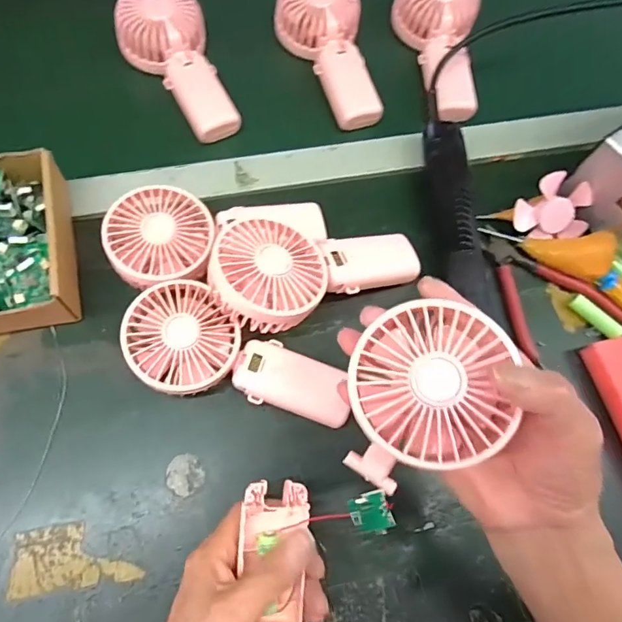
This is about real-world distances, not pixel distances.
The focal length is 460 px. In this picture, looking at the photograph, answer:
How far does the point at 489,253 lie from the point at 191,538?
35.5cm

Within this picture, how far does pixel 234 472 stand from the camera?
361mm

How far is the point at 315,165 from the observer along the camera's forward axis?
0.470 m

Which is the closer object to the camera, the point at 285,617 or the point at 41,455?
the point at 285,617

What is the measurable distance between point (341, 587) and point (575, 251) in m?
0.347

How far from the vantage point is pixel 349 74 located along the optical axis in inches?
19.50

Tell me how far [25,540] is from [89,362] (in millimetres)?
139

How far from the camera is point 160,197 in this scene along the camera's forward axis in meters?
0.386

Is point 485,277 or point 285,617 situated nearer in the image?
point 285,617

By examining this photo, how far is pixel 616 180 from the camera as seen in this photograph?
0.433 m

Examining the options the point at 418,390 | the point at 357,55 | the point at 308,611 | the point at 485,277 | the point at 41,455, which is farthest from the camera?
the point at 357,55

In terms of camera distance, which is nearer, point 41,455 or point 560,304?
point 41,455

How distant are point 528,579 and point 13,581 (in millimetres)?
342

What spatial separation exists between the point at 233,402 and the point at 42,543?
172mm

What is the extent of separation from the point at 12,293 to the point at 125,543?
0.206m

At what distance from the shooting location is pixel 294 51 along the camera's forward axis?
0.515 meters

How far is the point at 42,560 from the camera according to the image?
0.307 metres

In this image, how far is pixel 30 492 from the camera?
32.5 centimetres

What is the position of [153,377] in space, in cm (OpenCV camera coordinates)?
(-11.8, 5.0, 33.1)

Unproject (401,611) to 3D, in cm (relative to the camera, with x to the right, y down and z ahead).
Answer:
(6.4, 22.1, 33.3)

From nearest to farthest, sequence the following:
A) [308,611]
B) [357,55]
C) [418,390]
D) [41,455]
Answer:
[418,390] → [308,611] → [41,455] → [357,55]

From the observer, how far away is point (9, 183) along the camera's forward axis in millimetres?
362

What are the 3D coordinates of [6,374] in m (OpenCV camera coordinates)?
(-0.250, 0.052, 0.355)
